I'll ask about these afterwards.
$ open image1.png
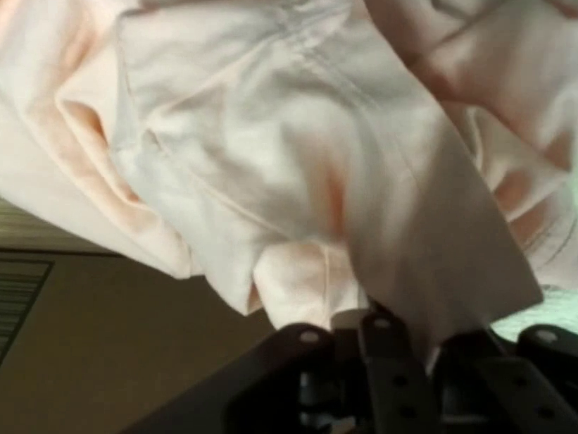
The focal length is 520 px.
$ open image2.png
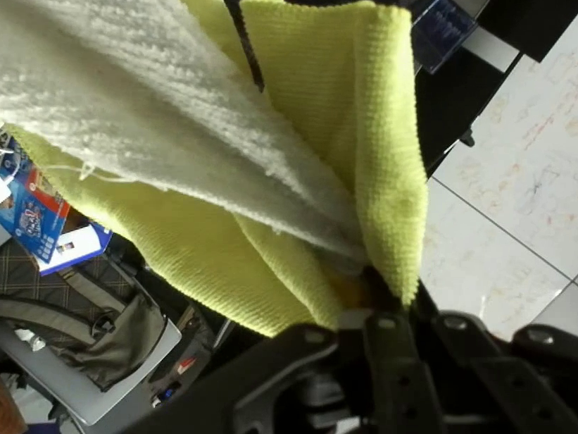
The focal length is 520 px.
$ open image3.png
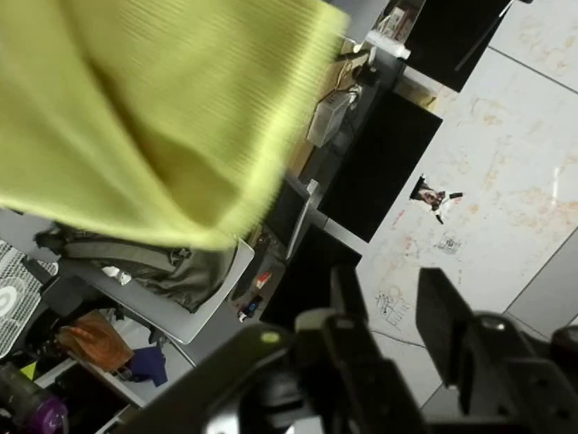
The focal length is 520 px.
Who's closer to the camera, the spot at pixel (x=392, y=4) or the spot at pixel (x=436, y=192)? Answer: spot at pixel (x=392, y=4)
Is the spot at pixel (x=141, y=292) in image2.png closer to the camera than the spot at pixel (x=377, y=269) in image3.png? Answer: Yep
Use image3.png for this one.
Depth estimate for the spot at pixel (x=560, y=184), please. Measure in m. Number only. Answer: 2.681
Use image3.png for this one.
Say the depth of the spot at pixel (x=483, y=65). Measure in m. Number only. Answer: 2.644
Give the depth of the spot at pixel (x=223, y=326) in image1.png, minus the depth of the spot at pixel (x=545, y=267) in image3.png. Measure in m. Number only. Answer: -2.569
